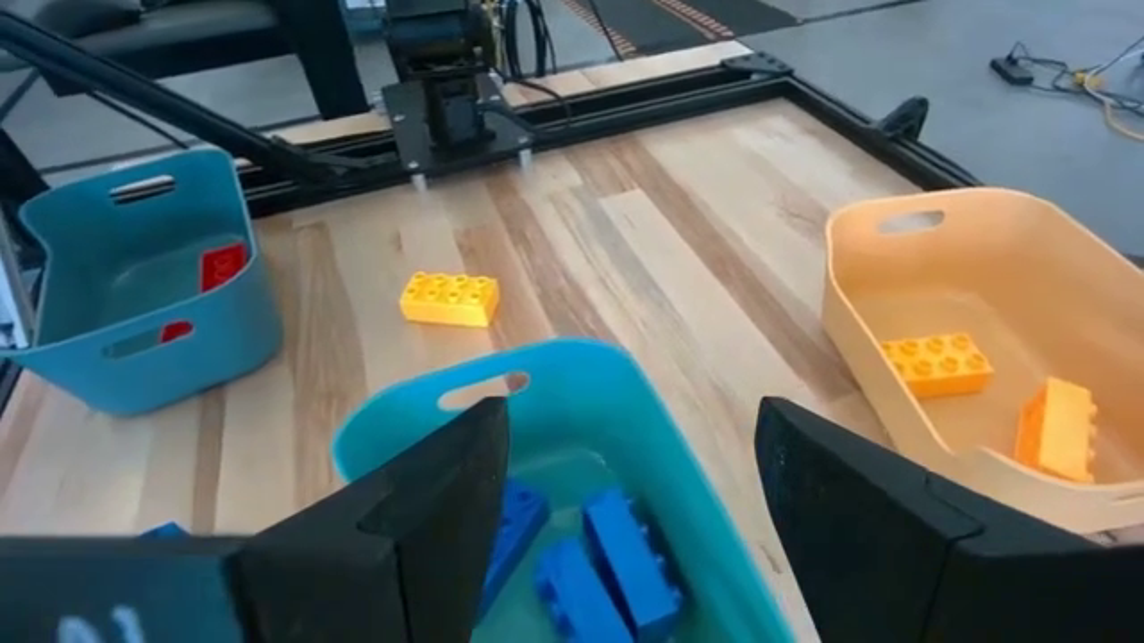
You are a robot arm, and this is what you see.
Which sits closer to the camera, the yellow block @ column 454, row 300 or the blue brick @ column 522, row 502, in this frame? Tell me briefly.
The blue brick.
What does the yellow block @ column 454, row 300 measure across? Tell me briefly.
3.6cm
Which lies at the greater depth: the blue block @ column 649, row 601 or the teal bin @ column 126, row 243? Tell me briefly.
The teal bin, it's more distant.
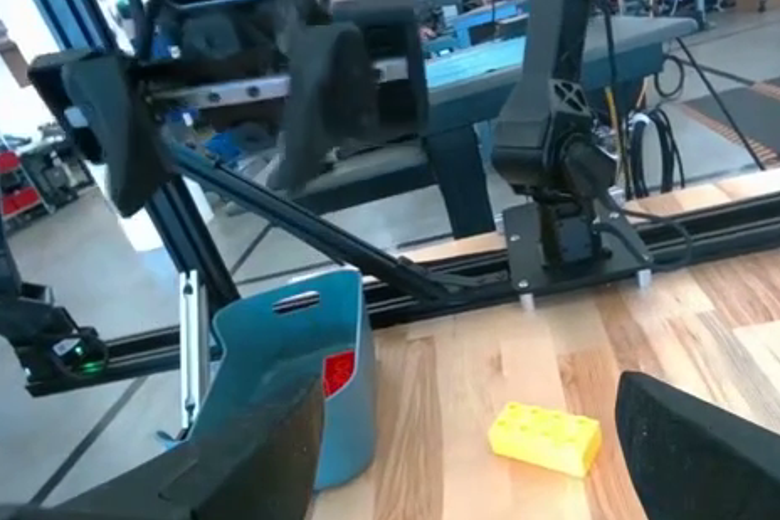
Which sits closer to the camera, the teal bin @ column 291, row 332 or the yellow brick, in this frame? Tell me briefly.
The yellow brick.
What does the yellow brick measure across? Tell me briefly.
3.4cm
